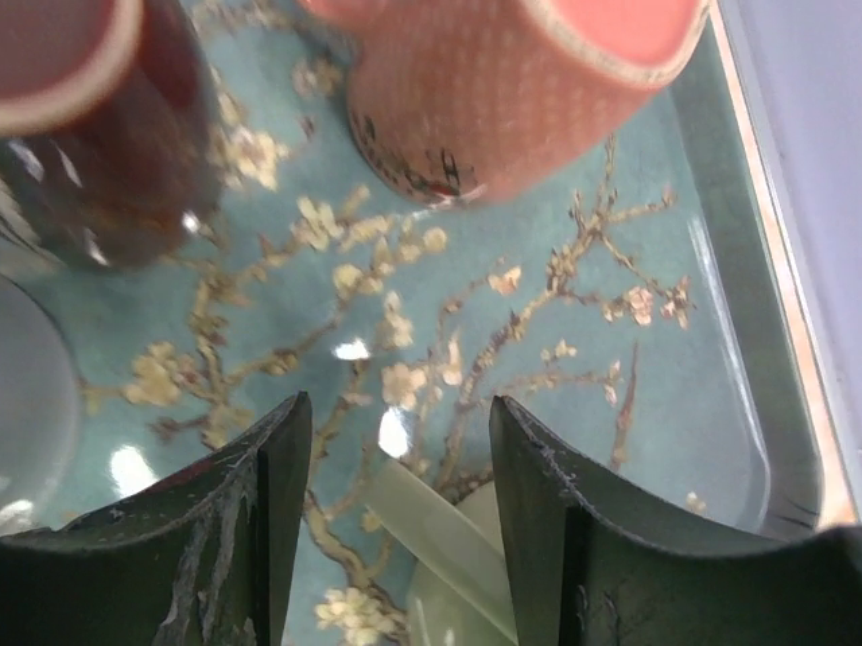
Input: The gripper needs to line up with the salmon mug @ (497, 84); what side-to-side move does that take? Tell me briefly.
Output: Estimate: 2.1 cm to the right.
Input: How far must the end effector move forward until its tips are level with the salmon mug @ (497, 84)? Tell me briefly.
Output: About 3.7 cm along the axis.
